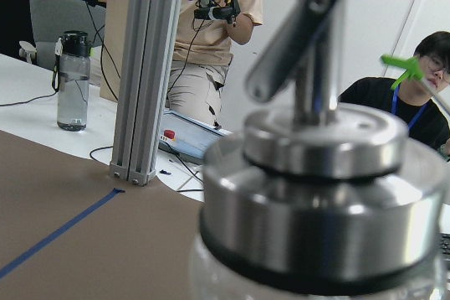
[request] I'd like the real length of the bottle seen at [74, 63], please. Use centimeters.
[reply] Approximately 23.8 centimeters
